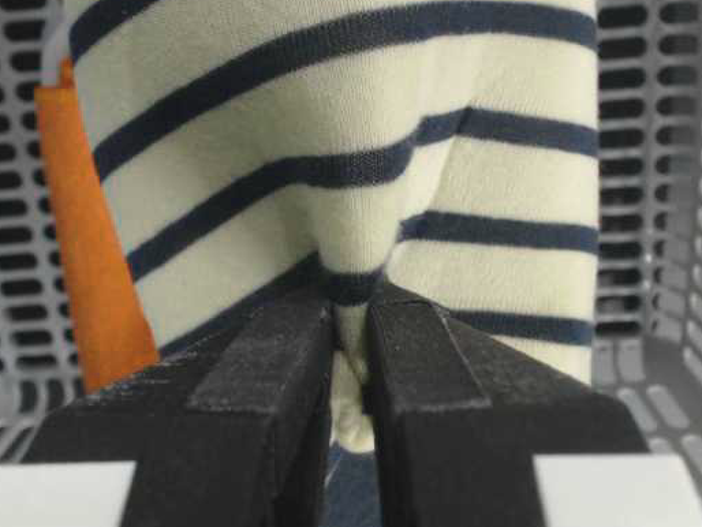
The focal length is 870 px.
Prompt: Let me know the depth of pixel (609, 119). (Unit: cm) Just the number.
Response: 41.7

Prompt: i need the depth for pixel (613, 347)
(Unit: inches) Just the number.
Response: 17.8

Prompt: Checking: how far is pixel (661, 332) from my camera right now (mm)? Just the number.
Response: 444

